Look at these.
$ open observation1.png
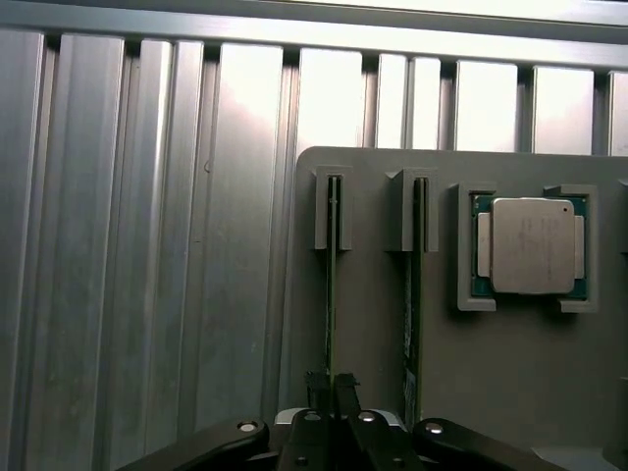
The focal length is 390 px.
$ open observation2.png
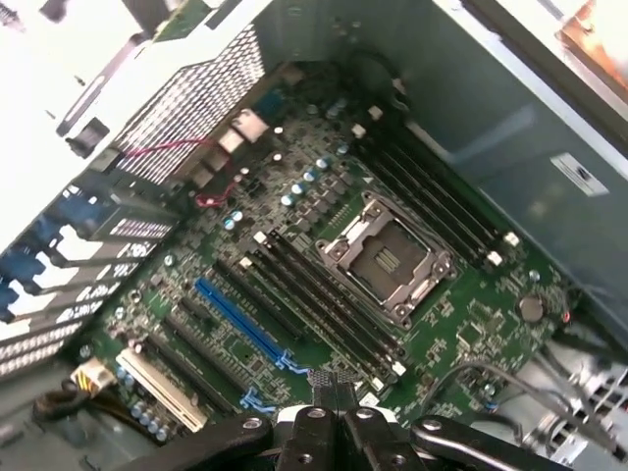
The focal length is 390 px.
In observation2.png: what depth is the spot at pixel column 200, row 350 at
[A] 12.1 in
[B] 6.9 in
A
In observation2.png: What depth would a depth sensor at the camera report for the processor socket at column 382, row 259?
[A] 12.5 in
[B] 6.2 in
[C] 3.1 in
A
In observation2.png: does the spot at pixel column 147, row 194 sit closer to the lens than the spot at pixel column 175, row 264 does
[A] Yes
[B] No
A
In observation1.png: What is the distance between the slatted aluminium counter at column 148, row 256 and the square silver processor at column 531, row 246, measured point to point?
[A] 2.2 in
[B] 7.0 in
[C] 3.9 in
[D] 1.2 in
B
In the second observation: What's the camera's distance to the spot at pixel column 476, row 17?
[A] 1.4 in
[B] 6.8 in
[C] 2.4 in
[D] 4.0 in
B
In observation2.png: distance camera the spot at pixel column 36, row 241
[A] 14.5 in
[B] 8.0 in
B
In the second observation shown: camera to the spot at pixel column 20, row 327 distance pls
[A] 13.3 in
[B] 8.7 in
B
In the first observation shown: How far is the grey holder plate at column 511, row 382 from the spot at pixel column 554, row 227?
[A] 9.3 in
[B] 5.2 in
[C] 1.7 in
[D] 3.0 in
D
